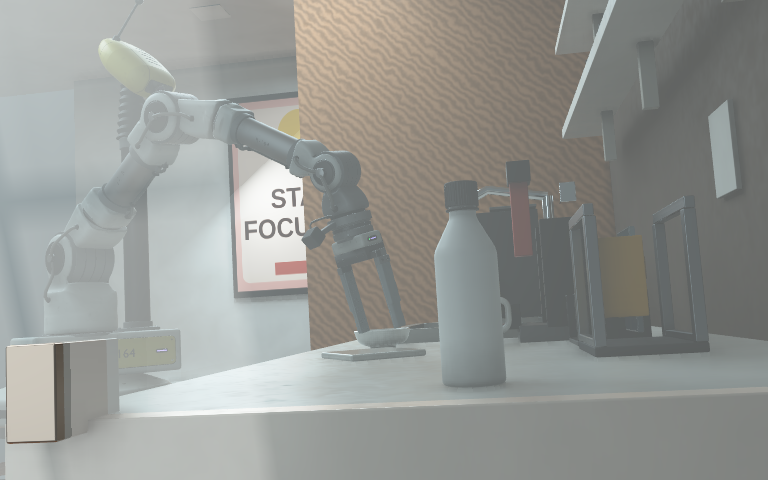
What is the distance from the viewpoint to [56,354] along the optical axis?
0.53 m

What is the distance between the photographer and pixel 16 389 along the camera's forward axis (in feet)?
1.74

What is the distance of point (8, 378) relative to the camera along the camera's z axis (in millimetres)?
531

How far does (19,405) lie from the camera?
528 mm

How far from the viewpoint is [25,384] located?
0.53 meters

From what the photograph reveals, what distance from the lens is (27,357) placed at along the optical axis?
53.1 centimetres

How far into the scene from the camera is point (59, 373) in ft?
1.74
